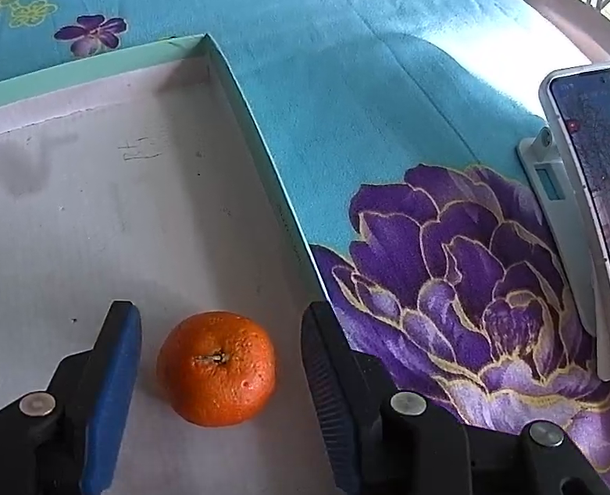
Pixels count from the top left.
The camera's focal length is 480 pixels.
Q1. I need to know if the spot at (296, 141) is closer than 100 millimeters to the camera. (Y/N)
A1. N

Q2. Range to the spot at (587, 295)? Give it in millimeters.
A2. 194 millimeters

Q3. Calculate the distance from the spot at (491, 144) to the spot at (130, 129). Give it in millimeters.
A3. 186 millimeters

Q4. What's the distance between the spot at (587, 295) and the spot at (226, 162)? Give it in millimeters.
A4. 181 millimeters

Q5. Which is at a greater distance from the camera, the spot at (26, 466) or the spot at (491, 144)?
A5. the spot at (491, 144)

